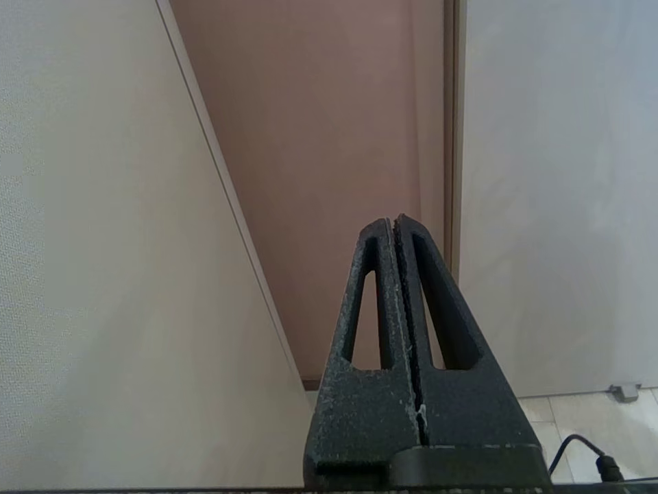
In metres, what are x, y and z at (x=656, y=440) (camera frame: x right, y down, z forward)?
(0.567, 0.335, 0.730)

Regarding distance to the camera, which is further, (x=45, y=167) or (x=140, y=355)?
(x=140, y=355)

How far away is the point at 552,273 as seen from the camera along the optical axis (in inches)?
27.24

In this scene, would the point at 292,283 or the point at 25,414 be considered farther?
the point at 292,283

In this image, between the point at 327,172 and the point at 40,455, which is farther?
the point at 327,172

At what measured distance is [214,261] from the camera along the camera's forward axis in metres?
0.51

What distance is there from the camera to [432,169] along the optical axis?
63.9 cm

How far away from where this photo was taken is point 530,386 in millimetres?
873

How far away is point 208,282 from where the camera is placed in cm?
49.0

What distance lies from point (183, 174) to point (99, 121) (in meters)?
0.12

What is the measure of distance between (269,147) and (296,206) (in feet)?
0.34

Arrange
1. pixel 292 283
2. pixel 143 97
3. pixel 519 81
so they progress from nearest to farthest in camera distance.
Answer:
1. pixel 143 97
2. pixel 519 81
3. pixel 292 283

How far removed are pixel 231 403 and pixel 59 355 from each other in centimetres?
25.5

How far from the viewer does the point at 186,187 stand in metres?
0.46

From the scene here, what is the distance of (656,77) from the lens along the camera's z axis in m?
0.50

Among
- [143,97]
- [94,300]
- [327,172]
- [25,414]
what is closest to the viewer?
[25,414]

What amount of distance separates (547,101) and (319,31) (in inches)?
11.32

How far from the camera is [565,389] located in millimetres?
859

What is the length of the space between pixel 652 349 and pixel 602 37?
59.7 cm

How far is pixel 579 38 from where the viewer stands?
0.48 metres

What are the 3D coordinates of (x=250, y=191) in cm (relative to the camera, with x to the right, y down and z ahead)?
(-11.7, -8.4, 68.0)

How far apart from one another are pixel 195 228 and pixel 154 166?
0.271 feet

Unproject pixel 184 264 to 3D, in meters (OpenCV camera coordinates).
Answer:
(-0.141, 0.017, 0.444)
